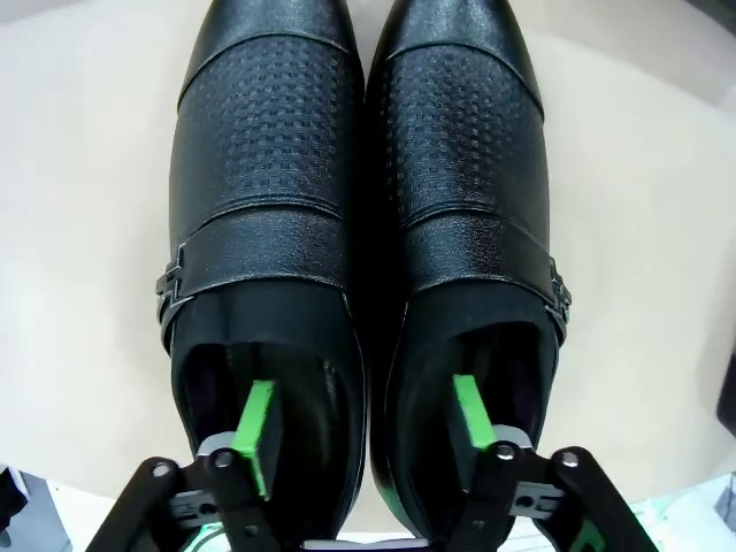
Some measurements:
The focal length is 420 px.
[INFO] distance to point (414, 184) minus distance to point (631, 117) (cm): -6.5
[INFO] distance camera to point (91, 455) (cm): 22.1
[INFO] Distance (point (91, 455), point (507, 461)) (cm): 26.6
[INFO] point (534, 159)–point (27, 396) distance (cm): 32.8
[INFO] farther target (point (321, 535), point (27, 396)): point (27, 396)
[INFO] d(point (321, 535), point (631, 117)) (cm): 27.0
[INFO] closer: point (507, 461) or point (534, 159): point (507, 461)
